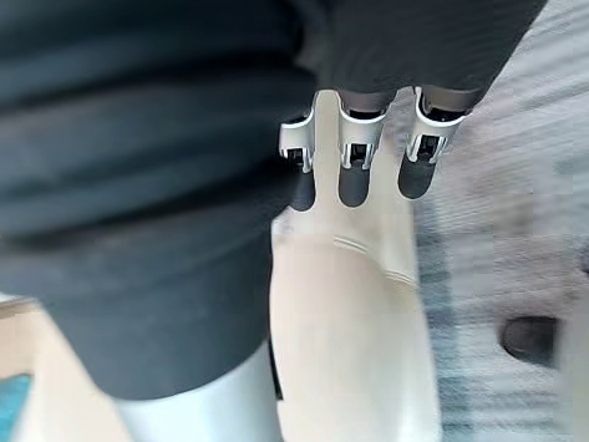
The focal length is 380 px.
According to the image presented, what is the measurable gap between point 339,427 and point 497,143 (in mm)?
502

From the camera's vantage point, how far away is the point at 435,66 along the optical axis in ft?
0.27

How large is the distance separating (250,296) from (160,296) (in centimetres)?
1.6

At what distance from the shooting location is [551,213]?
0.51 metres

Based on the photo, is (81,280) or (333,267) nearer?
(81,280)

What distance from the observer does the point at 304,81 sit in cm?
6.2

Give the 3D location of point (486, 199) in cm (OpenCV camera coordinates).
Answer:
(30.1, -3.3, 56.7)

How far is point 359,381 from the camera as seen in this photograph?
28.8 cm

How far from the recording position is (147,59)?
4.3cm

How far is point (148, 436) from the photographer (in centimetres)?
6.8

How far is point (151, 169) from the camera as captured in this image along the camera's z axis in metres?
0.05

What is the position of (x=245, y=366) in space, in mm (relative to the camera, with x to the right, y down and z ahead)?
(-9, 27, 68)

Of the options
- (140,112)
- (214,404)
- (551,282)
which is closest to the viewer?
(140,112)

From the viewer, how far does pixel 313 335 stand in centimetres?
28.1

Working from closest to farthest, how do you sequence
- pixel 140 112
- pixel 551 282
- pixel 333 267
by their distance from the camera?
pixel 140 112
pixel 333 267
pixel 551 282

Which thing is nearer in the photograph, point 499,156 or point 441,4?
point 441,4

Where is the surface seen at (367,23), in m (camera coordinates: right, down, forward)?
(0.013, -0.035, 0.067)

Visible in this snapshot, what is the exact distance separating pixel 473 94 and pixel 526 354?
1.642ft

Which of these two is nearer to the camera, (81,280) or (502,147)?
(81,280)

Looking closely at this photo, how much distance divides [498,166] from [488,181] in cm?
2.7

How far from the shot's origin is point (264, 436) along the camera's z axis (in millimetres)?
75

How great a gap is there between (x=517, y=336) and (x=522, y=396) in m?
0.08

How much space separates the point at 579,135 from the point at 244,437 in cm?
63.0
